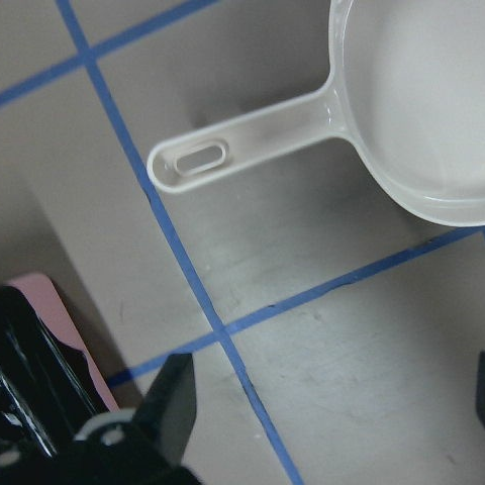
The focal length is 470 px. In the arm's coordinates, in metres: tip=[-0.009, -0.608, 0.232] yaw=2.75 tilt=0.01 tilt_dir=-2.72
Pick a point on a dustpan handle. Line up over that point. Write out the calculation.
Dustpan handle: pixel (185, 162)
Spot straight below the gripper: (321, 232)
Offset right in the picture ≈ -0.089 m
Offset up in the picture ≈ 0.059 m
Picture right, in the arm's axes = (cos(yaw), sin(yaw)) = (cos(2.75), sin(2.75)) = (-0.924, 0.382)
Picture up, in the arm's axes = (-sin(yaw), cos(yaw)) = (-0.382, -0.924)
Move = offset right · picture right + offset up · picture up = -0.089 · (-0.924, 0.382) + 0.059 · (-0.382, -0.924) = (0.060, -0.089) m
New position = tip + move = (-0.009, -0.608) + (0.060, -0.089) = (0.051, -0.697) m
Distance to move = √(0.060² + (-0.089)²) = 0.107 m
Lined up before moving (within 0.02 m)? 0.107 ≥ 0.02, so no
